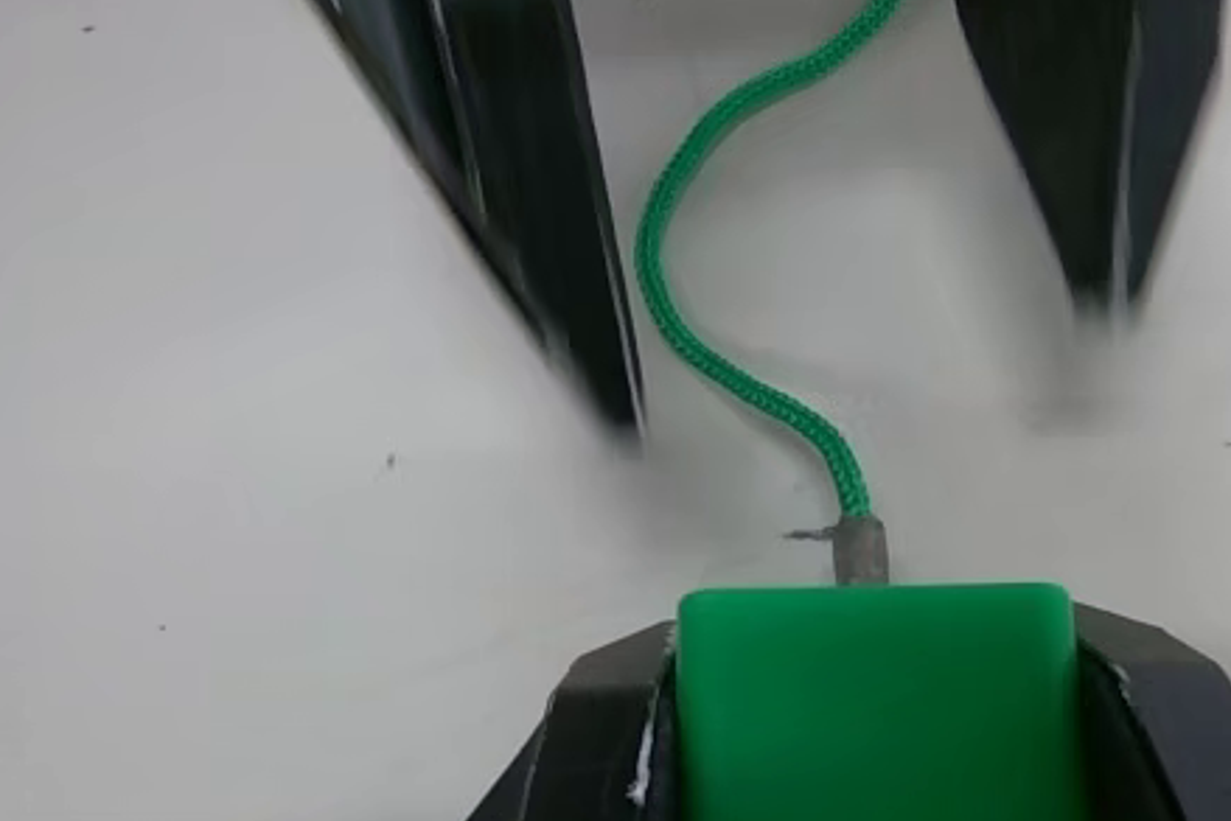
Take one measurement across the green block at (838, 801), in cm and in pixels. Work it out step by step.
Actual size ≈ 2.8 cm
Edges: (684, 805), (1082, 796)
Apparent size = sqrt((1082 - 684)^2 + (805 - 796)^2) = 398 px
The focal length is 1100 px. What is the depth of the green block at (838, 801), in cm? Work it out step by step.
Distance from the camera = focal length * actual size / apparent size = 1100 * 2.8 / 398 = 7.7 cm
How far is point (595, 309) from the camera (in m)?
0.090
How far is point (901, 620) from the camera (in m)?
0.079
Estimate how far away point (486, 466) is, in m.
0.107
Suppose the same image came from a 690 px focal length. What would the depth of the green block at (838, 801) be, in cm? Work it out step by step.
Distance from the camera = focal length * actual size / apparent size = 690 * 2.8 / 398 = 4.9 cm
